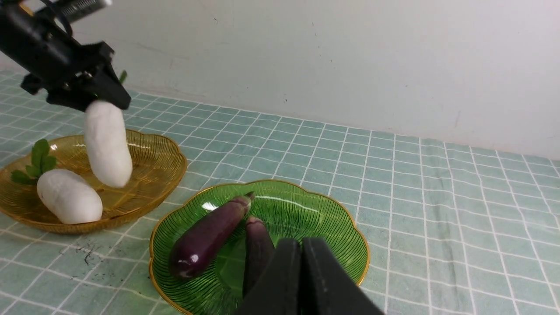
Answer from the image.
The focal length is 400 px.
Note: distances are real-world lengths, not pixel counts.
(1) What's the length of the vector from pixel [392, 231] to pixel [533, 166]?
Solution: Approximately 35.7 cm.
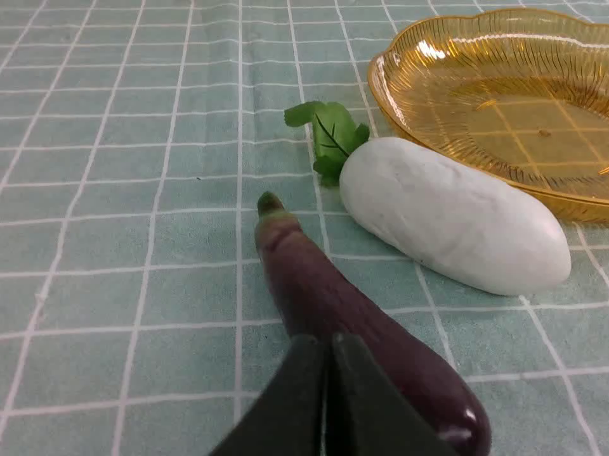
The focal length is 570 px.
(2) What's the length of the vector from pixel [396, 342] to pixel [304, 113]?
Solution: Approximately 16.8 cm.
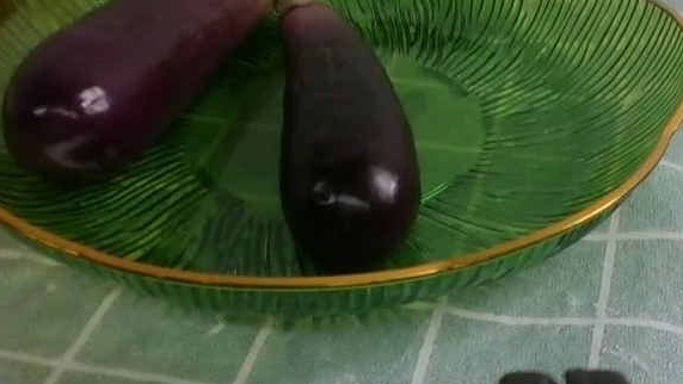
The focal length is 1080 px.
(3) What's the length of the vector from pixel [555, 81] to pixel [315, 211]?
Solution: Approximately 13.7 cm.
